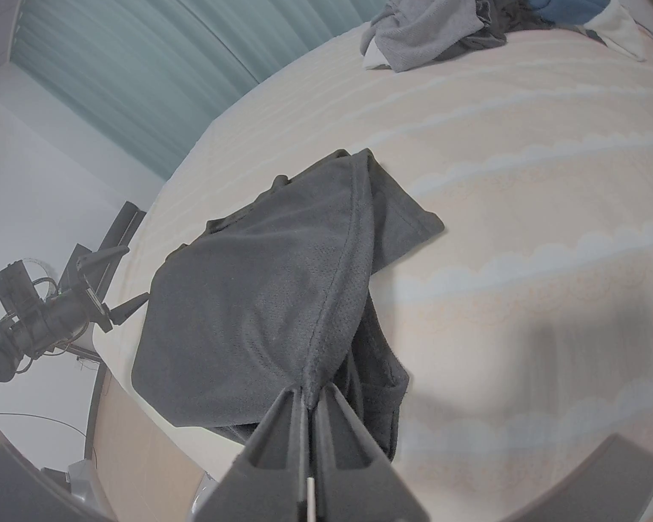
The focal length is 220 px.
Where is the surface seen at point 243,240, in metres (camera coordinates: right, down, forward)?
(-0.068, -0.017, 0.175)

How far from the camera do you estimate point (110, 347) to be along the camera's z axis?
34.4cm

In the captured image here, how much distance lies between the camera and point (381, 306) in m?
0.121

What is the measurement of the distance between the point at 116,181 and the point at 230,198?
2434 millimetres

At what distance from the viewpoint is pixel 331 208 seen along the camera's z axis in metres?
0.153

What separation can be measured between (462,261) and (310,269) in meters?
0.086

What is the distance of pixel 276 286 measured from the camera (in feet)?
0.457

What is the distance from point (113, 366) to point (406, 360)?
52.9 centimetres

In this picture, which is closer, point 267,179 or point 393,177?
point 393,177

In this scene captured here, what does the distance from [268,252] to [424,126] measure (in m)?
0.173

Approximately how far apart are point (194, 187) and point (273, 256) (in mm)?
461

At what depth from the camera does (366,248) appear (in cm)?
12.3

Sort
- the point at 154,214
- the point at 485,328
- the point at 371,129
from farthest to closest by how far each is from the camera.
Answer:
the point at 154,214, the point at 371,129, the point at 485,328

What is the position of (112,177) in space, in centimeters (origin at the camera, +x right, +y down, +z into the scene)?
(-210.5, -87.2, 153.0)

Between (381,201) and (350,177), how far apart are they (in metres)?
0.030

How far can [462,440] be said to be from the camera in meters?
0.070

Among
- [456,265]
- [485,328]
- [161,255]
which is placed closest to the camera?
[485,328]

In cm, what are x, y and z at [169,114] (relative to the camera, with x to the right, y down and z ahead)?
(-126.0, -124.1, 135.7)

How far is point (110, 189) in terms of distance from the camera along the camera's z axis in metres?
1.523

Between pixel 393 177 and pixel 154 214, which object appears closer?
pixel 393 177

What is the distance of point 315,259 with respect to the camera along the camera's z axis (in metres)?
0.135

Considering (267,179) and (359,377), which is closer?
(359,377)

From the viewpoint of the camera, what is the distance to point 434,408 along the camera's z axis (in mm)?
83
